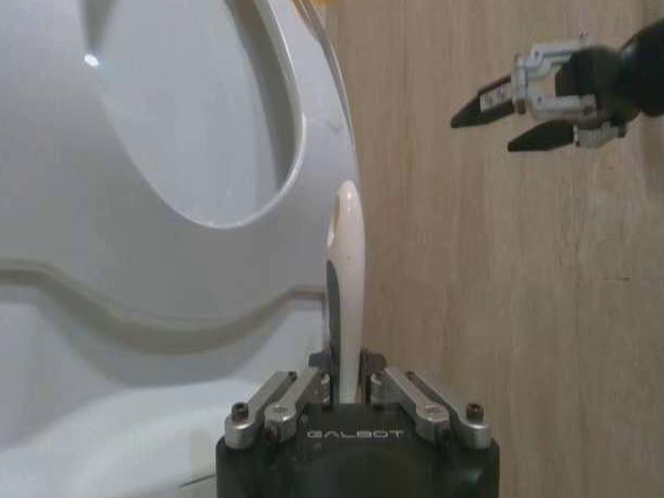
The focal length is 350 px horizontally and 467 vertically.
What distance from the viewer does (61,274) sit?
242 mm

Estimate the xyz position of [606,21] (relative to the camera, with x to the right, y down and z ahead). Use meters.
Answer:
(0.411, -0.256, 0.522)

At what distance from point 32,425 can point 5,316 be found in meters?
0.058

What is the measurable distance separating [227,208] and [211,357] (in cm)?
12.1

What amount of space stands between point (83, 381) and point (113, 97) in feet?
0.626

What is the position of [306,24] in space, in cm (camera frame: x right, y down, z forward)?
(-3.3, -21.8, 45.4)

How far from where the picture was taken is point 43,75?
22.3 centimetres

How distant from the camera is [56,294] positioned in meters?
0.247

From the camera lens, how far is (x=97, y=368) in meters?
0.275

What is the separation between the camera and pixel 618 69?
24.0 centimetres

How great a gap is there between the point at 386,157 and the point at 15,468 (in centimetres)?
69.5

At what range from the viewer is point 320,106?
1.345 feet

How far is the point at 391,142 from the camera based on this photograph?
0.776m

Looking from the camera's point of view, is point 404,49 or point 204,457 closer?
point 204,457

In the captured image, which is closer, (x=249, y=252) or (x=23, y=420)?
(x=23, y=420)

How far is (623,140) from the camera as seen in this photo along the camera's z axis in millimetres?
490

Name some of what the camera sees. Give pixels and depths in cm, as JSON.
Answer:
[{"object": "handle", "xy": [344, 250], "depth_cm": 16.7}]

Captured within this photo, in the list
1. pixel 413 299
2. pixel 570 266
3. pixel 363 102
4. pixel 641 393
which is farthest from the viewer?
pixel 363 102
